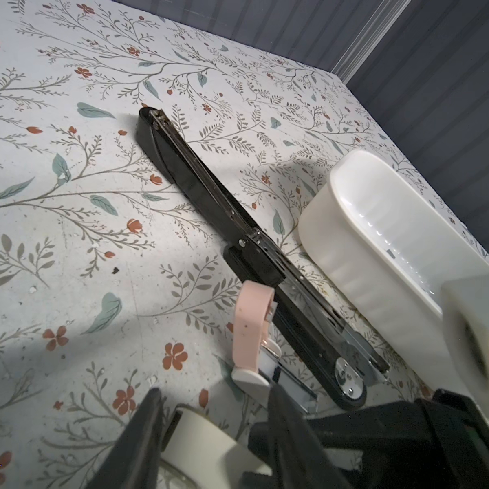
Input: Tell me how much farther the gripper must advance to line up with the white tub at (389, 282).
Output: about 0.128 metres
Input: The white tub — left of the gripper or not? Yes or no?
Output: no
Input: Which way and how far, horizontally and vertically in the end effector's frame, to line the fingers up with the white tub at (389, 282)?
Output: 0.148 metres right / 0.041 metres down
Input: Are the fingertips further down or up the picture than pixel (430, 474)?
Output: up
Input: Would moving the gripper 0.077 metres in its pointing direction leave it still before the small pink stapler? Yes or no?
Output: no
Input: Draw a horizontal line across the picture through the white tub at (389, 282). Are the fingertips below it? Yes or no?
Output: yes
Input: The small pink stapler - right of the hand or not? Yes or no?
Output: yes
